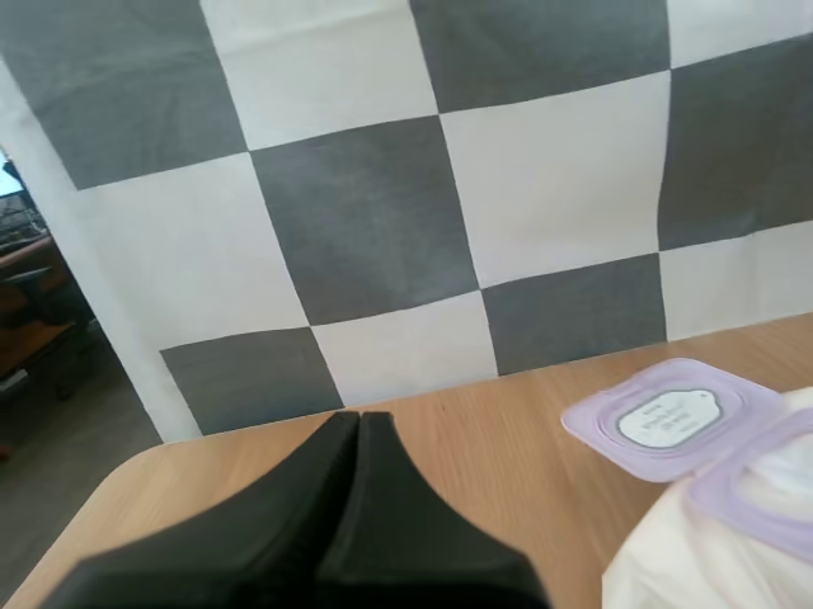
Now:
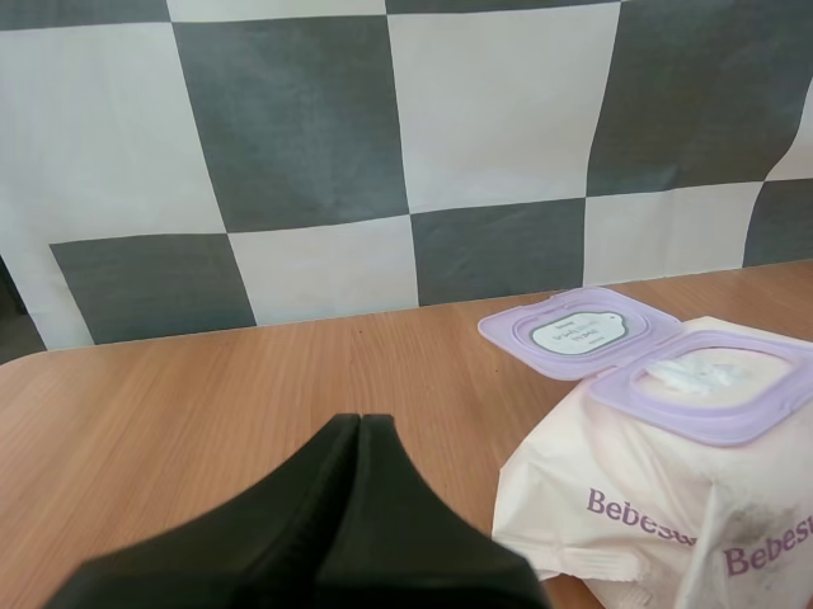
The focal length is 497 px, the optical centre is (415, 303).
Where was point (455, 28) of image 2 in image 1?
[505, 116]
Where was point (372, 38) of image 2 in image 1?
[427, 136]
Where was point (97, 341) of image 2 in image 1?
[204, 433]
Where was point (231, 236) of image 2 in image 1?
[314, 328]
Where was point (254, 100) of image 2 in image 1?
[325, 206]
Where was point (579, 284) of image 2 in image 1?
[663, 339]
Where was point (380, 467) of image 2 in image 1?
on the gripper
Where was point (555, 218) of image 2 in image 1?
[629, 276]
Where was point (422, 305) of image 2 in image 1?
[501, 374]
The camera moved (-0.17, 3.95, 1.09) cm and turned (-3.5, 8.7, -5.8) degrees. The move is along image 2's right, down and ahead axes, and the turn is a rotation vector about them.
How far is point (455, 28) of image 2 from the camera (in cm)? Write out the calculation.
Match in image 1: (505, 116)
Lens distortion: small
Corrected for the turn = (505, 116) rotated by (3.5, -8.7, 5.8) degrees = (450, 91)
Disparity in y = 91 - 28 = 63 px
Pixels from centre = 91 - 303 = -212 px
Depth = (focal length × move down - pixels from centre × move ahead) / disparity = (497 × 3.95 - (-212) × 1.09) / 63 = (1963.15 - (-231.08)) / 63 = 2194.23 / 63 = 34.8 cm
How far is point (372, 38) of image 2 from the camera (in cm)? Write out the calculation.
Match in image 1: (427, 136)
Lens distortion: small
Corrected for the turn = (427, 136) rotated by (3.5, -8.7, 5.8) degrees = (370, 99)
Disparity in y = 99 - 38 = 61 px
Pixels from centre = 99 - 303 = -204 px
Depth = (focal length × move down - pixels from centre × move ahead) / disparity = (497 × 3.95 - (-204) × 1.09) / 61 = (1963.15 - (-222.36)) / 61 = 2185.51 / 61 = 35.8 cm
